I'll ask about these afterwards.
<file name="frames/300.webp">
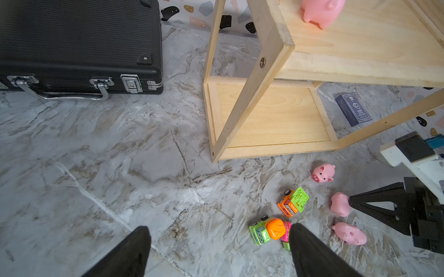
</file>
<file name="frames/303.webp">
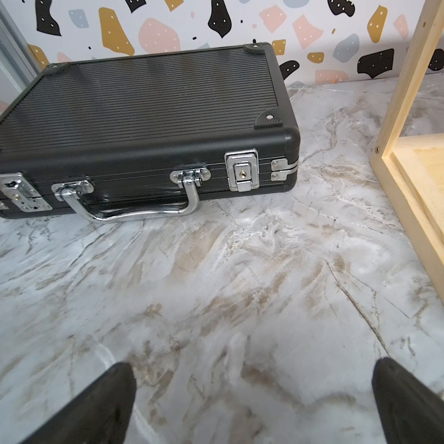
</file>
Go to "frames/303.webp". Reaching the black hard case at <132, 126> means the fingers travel 108 mm left, 65 mm up and 178 mm forward.
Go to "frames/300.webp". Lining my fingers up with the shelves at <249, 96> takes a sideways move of 27 mm right.
